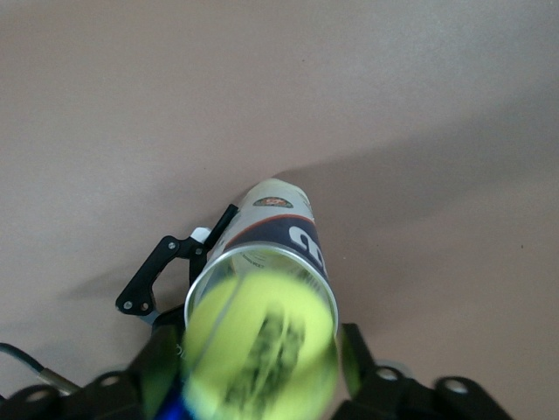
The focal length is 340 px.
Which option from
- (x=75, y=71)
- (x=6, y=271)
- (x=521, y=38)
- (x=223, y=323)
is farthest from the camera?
(x=6, y=271)

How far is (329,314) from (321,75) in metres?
0.26

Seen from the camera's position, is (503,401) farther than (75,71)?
Yes

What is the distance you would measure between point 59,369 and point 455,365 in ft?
1.63

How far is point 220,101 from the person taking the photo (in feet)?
1.11

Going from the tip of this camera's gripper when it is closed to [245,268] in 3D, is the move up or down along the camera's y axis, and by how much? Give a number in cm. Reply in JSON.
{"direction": "up", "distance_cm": 3.5}

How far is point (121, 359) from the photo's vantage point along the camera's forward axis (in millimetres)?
424

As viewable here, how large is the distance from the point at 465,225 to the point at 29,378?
0.57m

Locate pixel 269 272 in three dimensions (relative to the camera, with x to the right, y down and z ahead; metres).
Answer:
(-0.005, 0.026, 0.142)

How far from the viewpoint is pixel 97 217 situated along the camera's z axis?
377 mm

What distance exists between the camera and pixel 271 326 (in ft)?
0.43

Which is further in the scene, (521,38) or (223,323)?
(521,38)

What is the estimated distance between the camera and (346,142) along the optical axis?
34.4 cm

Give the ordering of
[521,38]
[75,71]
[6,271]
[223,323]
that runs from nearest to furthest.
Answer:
[223,323] → [521,38] → [75,71] → [6,271]

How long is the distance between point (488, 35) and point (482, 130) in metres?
0.09

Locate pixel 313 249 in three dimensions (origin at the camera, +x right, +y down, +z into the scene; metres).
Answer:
(0.017, 0.020, 0.178)

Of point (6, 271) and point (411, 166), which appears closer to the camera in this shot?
point (411, 166)

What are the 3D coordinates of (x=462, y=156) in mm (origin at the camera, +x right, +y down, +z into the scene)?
(184, -56, 342)

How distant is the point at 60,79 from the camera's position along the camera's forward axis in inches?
13.46

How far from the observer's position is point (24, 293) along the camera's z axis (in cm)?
40.7

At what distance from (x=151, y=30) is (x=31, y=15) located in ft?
0.39

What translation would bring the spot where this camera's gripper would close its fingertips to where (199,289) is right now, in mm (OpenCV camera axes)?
(-32, -20, 11)

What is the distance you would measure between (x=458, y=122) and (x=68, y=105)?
398 millimetres

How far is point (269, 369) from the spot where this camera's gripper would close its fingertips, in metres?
0.04

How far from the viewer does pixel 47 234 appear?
0.39m

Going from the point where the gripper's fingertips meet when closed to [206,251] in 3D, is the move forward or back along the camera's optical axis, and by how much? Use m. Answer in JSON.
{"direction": "forward", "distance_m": 0.089}

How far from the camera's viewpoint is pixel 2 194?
1.236ft
